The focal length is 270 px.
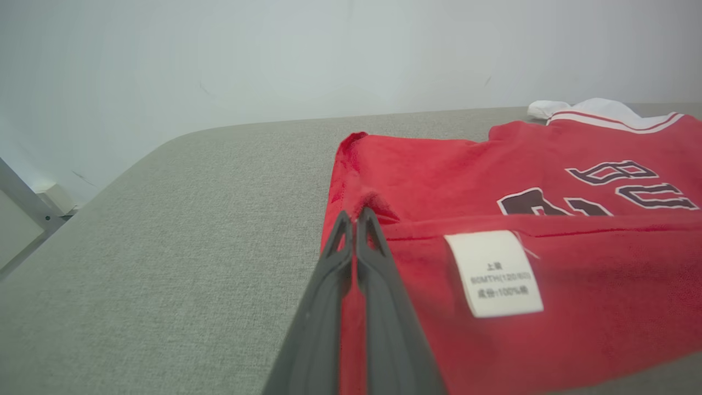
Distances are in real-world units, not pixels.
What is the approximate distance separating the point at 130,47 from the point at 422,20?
0.58 meters

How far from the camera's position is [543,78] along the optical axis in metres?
0.53

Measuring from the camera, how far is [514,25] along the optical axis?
0.48m

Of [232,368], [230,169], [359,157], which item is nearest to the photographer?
[232,368]

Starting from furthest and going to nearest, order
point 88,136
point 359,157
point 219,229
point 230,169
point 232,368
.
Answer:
1. point 88,136
2. point 230,169
3. point 359,157
4. point 219,229
5. point 232,368

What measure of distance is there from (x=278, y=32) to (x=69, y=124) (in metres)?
0.57

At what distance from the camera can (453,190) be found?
22.6cm

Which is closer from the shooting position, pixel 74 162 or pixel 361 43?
pixel 361 43

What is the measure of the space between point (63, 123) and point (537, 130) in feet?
3.18

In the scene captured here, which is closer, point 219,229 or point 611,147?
point 219,229

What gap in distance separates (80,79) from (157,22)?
0.24 metres

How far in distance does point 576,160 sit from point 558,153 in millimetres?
16

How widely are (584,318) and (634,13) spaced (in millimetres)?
652

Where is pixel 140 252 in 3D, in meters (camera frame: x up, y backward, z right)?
(-0.035, -0.213, -0.174)

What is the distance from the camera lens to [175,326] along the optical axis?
6.39 inches

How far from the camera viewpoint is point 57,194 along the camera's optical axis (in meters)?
0.70

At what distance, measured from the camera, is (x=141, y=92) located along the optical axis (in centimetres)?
57.2

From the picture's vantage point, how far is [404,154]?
0.860 ft

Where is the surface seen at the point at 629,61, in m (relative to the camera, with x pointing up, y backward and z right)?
(0.294, -0.496, 0.547)

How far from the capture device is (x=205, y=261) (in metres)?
0.20

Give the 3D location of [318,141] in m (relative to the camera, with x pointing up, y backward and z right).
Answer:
(0.084, -0.331, -0.042)

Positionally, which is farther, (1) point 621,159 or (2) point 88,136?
(2) point 88,136

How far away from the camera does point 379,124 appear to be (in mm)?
355
